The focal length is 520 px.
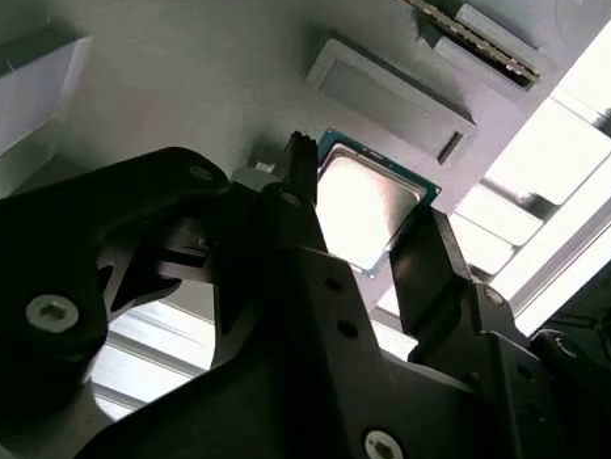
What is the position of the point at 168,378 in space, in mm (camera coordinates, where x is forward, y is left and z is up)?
(268, 70, -76)

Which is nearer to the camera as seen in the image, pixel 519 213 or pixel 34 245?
pixel 34 245

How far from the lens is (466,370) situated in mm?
100

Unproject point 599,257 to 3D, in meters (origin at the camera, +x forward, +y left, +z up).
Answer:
(0.213, -0.124, -0.012)

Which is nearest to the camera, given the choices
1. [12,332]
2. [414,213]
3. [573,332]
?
[12,332]

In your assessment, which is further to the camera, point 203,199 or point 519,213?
point 519,213

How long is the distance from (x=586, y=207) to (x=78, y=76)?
196 mm

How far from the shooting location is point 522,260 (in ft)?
0.713

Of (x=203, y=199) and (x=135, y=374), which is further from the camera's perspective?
(x=135, y=374)

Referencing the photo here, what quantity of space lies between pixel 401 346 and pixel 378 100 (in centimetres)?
12.9

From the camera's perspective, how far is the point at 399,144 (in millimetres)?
184

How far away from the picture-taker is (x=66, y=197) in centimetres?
8.9

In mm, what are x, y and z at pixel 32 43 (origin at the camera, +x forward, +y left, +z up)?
(155, 80, 55)

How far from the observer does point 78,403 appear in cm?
7.0

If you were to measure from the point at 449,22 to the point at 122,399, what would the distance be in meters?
0.246

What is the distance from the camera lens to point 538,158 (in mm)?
193

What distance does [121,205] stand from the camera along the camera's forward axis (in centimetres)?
9.3

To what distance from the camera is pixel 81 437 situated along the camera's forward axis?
0.218 ft

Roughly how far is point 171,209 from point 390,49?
9.9 centimetres

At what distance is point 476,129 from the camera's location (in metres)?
0.169

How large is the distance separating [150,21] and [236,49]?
0.029 m

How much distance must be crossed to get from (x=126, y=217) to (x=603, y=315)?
4.624 ft

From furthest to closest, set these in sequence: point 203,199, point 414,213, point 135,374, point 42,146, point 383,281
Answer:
1. point 135,374
2. point 383,281
3. point 42,146
4. point 414,213
5. point 203,199
